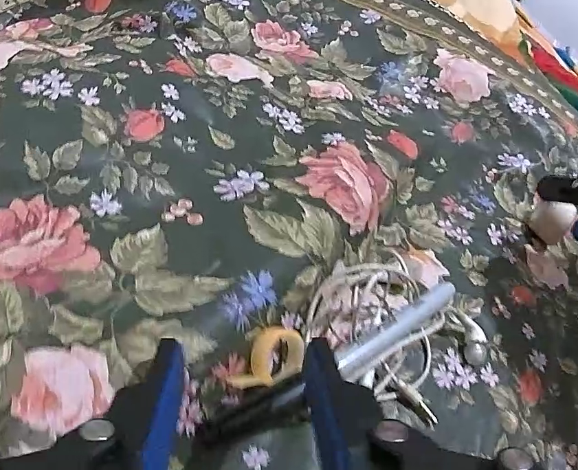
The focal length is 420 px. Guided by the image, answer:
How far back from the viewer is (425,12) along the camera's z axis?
0.364 m

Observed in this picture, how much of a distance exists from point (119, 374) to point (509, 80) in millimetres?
388

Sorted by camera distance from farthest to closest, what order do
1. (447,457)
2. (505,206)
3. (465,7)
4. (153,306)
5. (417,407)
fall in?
(465,7)
(505,206)
(417,407)
(153,306)
(447,457)

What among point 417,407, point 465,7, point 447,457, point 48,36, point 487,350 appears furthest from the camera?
point 465,7

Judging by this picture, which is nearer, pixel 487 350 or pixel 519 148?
pixel 487 350

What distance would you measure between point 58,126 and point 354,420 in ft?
0.599

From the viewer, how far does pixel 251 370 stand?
0.490 ft

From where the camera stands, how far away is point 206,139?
0.747 feet

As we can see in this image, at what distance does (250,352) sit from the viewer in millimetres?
151

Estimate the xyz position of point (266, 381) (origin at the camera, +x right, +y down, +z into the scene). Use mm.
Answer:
(-8, 53, 147)

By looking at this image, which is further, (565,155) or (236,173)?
(565,155)

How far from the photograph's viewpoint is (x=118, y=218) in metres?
0.171

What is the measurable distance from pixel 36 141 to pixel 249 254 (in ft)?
0.374

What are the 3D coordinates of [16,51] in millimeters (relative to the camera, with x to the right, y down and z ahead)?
(-157, -111, 193)

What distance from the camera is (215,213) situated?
19.0 centimetres

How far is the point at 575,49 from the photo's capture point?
4.768 ft

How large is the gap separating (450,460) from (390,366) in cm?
12.3

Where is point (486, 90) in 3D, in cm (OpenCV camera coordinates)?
(17.8, -12.8, 33.1)

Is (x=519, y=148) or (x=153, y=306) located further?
(x=519, y=148)

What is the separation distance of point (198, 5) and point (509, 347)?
32.7 cm

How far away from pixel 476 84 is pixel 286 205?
0.248 meters

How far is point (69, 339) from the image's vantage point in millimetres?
123

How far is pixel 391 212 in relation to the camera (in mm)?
249
